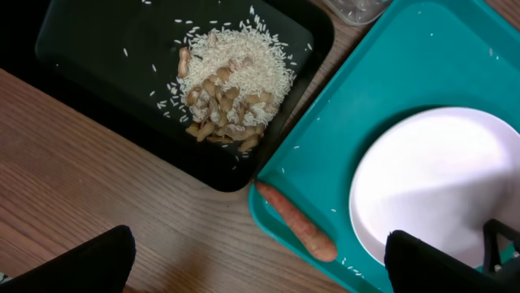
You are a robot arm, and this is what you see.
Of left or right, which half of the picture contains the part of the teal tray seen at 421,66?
Right

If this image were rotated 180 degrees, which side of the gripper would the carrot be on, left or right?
Left

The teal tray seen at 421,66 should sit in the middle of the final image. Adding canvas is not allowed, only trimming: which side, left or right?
Left

